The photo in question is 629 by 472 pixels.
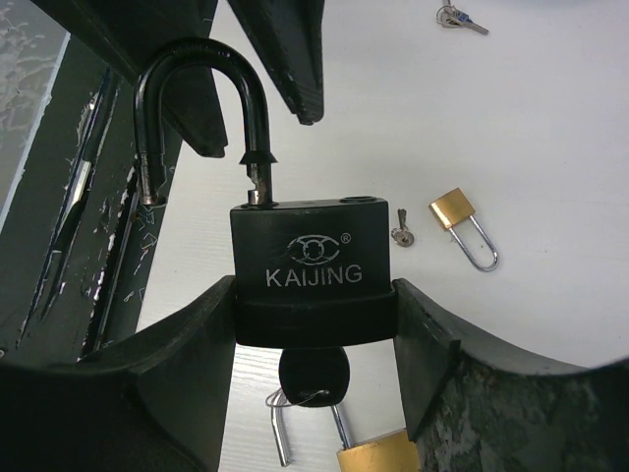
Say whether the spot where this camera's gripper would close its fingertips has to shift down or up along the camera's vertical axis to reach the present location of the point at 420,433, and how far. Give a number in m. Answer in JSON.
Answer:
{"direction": "down", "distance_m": 0.037}

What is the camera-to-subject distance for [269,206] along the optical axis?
127 mm

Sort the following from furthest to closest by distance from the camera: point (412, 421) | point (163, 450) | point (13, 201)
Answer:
point (13, 201)
point (412, 421)
point (163, 450)

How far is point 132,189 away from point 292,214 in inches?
12.62

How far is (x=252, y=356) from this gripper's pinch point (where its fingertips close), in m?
0.196

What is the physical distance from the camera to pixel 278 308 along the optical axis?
0.125 metres

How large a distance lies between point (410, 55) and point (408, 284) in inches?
12.63

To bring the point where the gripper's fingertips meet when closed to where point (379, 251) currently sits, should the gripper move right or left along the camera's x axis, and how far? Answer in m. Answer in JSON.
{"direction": "right", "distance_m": 0.021}

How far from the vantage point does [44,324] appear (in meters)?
0.347

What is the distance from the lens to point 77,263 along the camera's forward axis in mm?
361

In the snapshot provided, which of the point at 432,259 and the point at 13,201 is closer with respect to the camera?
the point at 432,259

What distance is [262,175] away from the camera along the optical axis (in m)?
0.129

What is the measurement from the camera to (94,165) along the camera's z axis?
38.9 centimetres

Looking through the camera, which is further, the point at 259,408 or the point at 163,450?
the point at 259,408

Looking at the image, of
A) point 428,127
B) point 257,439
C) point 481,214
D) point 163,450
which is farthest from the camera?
point 428,127

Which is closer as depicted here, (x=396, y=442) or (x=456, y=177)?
(x=396, y=442)

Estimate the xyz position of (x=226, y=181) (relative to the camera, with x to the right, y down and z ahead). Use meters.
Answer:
(-0.087, -0.056, 0.367)

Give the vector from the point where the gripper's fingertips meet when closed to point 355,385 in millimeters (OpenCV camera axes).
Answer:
(30, 97, 157)

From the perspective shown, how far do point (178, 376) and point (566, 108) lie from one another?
0.397 m

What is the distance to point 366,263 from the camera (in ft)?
0.414

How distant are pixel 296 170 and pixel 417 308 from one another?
267 mm

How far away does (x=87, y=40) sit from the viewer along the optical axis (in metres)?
0.116

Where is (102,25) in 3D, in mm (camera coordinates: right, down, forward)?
(-63, -63, 112)

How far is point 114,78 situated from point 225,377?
0.409 meters

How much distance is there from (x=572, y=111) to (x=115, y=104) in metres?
0.452

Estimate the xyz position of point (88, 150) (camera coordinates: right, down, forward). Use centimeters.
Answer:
(-23.6, -9.2, 39.2)

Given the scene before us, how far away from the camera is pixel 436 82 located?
36.9 centimetres
